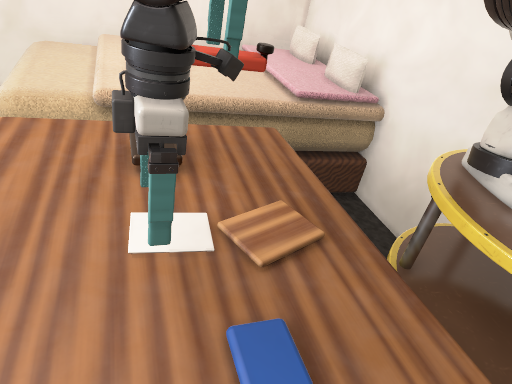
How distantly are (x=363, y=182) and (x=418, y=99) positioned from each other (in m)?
0.64

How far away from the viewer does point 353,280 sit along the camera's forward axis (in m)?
0.58

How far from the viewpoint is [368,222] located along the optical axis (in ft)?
7.15

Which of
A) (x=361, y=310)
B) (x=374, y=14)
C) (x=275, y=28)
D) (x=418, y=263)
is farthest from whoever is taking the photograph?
(x=275, y=28)

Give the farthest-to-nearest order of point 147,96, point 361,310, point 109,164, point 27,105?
point 27,105 → point 109,164 → point 361,310 → point 147,96

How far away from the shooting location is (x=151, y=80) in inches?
13.55

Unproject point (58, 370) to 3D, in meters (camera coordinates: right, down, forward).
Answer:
(-0.208, 0.188, 0.383)

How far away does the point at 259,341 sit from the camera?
0.43 m

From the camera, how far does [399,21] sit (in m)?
2.04

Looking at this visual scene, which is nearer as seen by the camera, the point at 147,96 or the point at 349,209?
the point at 147,96

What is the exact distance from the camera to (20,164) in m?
0.69

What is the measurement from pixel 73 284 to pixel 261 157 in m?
0.53

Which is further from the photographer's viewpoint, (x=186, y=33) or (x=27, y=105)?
(x=27, y=105)

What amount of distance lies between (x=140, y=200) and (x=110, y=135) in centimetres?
27.2

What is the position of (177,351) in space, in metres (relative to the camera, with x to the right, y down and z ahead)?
(-0.092, 0.186, 0.425)

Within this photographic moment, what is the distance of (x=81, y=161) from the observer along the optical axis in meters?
0.73

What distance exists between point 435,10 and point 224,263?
1.86 m

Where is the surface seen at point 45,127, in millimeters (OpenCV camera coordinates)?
(-475, -145, 823)

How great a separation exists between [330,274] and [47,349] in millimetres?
395

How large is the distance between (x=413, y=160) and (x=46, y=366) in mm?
1942

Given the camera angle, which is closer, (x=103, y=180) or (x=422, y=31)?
(x=103, y=180)

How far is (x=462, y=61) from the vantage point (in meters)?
1.68

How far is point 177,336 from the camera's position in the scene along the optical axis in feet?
1.45
